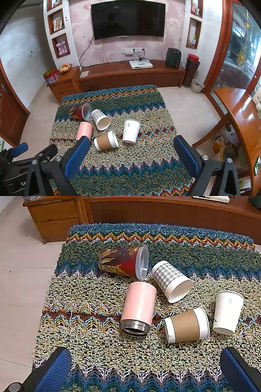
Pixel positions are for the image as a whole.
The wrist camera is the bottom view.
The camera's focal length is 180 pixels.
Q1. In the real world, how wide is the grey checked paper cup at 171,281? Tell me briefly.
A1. Looks like 5.9 cm.

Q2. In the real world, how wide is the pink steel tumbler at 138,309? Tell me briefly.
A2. 6.4 cm

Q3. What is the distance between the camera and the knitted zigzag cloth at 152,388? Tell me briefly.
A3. That's 34.1 cm.

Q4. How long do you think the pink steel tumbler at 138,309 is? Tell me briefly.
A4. Around 11.6 cm, longest side.

